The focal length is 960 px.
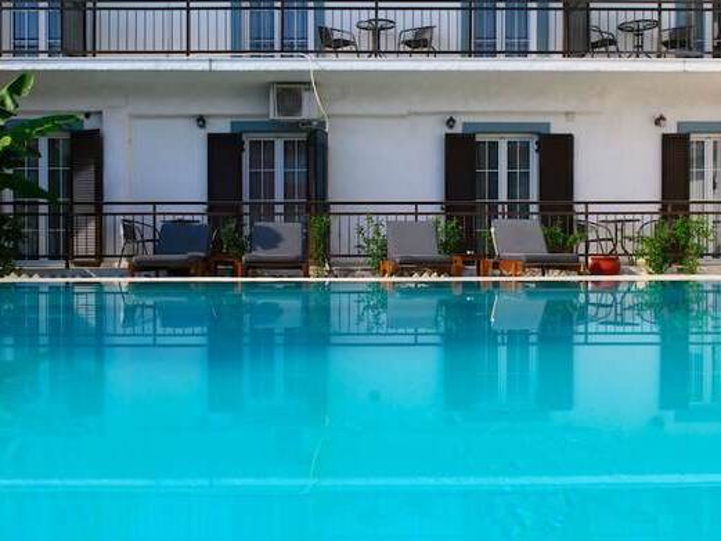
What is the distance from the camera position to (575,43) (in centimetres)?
1498

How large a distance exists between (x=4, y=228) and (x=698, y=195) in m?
11.2

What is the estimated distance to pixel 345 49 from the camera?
15.2 meters

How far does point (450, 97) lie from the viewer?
15.6m

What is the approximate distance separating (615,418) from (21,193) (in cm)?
1048

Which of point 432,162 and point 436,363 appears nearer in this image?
point 436,363

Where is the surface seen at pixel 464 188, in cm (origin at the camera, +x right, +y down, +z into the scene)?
(168, -133, 1559)

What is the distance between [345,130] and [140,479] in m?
12.6

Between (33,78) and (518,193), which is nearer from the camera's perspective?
(33,78)

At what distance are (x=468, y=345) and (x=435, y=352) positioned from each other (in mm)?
411

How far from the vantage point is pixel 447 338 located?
7.47 meters

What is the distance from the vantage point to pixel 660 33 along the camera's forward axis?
590 inches

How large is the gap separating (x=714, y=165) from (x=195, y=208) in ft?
28.4

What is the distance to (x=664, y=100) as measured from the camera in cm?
1582

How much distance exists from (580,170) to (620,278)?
10.2 ft

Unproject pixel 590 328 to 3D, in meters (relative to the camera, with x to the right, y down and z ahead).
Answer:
(1.90, 0.48, 7.98)

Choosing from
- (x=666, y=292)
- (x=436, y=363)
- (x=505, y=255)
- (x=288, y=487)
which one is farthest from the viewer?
(x=505, y=255)

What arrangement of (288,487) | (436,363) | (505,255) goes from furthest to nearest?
(505,255) → (436,363) → (288,487)

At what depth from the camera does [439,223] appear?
14781 mm

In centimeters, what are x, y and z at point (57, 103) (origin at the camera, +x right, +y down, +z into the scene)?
(-493, -272, 1549)

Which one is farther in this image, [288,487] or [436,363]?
[436,363]

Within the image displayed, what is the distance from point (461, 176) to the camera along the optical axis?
15.6 meters

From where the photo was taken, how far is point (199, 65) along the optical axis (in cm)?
1401
